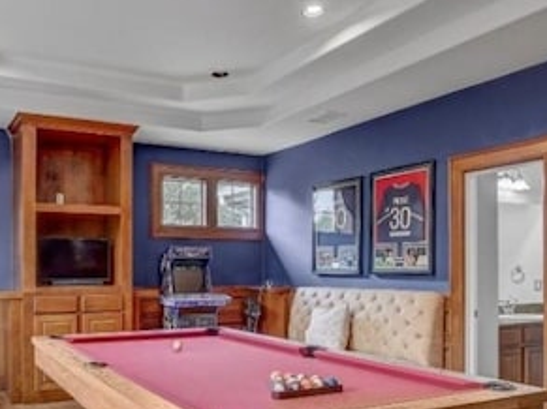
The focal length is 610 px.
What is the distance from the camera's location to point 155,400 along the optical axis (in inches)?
77.3

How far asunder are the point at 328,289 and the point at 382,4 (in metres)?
2.90

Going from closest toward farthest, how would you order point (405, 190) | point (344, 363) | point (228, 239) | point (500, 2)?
point (344, 363) < point (500, 2) < point (405, 190) < point (228, 239)

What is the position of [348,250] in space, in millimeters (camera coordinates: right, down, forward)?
(692, 452, 5891)

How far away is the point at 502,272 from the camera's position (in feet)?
23.4

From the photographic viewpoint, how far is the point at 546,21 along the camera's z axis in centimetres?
366

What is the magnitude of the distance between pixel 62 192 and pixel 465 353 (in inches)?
154

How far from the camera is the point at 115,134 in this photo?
18.4 ft

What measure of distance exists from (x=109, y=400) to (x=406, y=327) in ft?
10.7

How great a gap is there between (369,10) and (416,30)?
0.33 meters

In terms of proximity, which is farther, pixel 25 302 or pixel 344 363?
pixel 25 302

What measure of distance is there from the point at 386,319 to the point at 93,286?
2628 mm

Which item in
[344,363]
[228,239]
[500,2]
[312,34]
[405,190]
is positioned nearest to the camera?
[344,363]

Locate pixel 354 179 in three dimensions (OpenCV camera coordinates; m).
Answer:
(0.74, -0.22, 5.92)

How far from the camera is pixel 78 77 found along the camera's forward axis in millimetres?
4940

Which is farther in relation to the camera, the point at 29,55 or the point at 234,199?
the point at 234,199

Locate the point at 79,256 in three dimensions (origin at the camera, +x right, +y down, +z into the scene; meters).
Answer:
(-1.86, 0.49, 5.60)

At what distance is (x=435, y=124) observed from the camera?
5171 millimetres

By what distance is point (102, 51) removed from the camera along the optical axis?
4.48 m

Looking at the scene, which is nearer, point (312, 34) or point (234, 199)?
point (312, 34)

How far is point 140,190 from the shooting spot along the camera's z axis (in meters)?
6.52

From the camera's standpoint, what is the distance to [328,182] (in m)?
6.26

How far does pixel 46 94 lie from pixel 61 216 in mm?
1320
